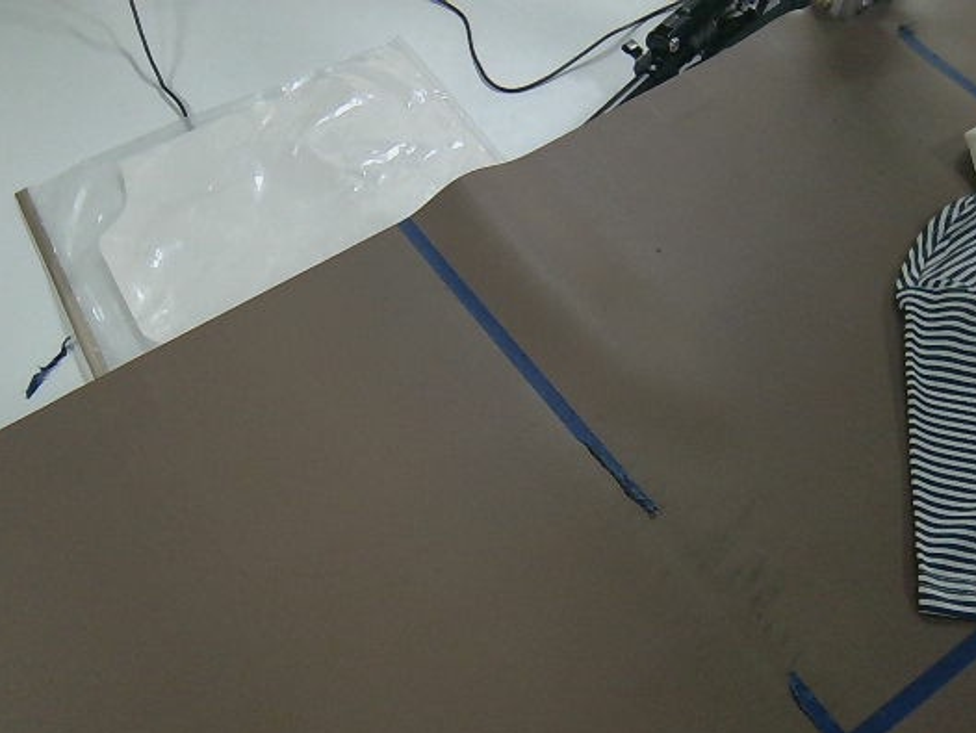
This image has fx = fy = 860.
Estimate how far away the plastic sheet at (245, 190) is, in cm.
73.3
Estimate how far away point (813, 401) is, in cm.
49.8
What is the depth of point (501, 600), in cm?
45.0
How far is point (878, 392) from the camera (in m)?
0.50
